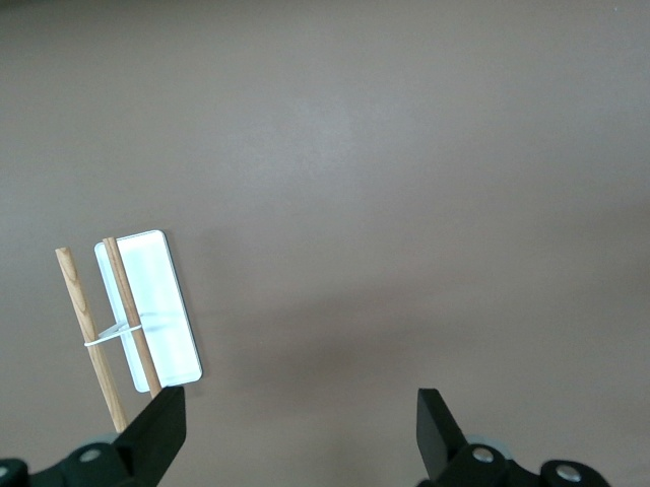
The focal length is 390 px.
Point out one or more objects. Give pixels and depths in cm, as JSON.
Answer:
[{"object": "rack", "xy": [130, 317], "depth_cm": 48.8}]

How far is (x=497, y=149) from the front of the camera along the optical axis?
0.567 m

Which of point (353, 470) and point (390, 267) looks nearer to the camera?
point (390, 267)

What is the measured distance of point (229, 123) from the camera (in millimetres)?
563

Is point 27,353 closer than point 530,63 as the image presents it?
No

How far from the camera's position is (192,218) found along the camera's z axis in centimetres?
58.0

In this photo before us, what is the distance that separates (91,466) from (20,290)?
642 millimetres

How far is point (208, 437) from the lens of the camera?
62.4cm

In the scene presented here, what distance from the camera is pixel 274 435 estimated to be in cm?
62.3

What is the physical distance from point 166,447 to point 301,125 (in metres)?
0.494

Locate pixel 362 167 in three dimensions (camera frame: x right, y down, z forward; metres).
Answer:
(0.049, -0.116, 0.571)

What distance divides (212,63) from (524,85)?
44.3 centimetres

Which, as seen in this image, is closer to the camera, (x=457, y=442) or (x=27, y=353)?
(x=457, y=442)

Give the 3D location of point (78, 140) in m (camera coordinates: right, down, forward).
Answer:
(-0.362, -0.156, 0.567)

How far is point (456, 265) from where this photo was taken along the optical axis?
588 mm

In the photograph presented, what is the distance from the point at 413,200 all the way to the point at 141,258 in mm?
411

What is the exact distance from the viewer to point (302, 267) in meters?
0.589

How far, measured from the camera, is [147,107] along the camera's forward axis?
560mm
